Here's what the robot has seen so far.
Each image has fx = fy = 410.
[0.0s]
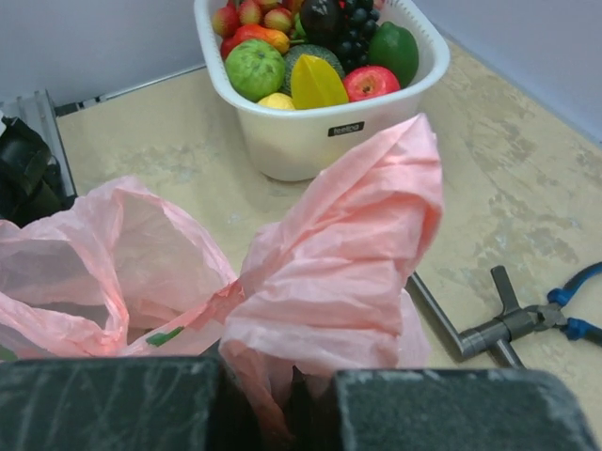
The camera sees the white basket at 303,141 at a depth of 489 millimeters.
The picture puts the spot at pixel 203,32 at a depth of 528 millimeters.
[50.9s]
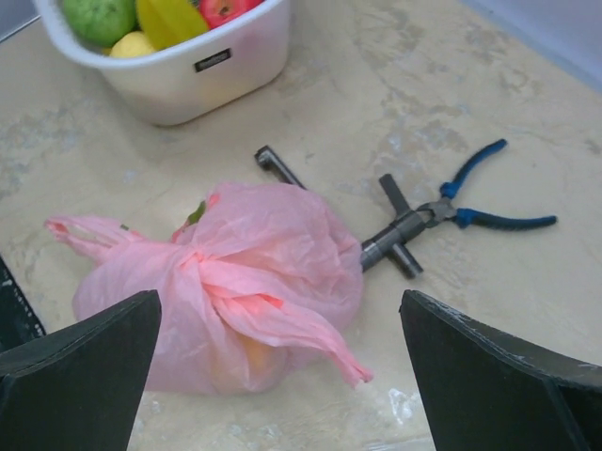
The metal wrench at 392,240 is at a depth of 446 millimeters.
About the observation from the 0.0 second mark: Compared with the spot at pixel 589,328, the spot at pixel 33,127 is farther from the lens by 211 millimeters.
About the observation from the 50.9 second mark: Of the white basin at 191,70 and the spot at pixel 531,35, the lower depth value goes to the white basin at 191,70.
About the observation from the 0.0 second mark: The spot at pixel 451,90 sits 688 millimeters from the camera.
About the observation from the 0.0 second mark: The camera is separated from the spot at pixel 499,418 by 31 millimeters.
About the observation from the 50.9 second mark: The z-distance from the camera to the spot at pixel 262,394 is 415 millimeters.
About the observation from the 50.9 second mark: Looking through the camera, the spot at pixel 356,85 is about 553 millimeters away.
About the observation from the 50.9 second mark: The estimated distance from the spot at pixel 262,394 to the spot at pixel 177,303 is 161 millimeters.
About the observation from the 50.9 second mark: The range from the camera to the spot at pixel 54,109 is 560 millimeters.
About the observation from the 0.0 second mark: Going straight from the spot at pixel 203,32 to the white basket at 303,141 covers 203 millimeters.
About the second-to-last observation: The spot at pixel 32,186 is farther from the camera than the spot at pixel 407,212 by 371 millimeters.
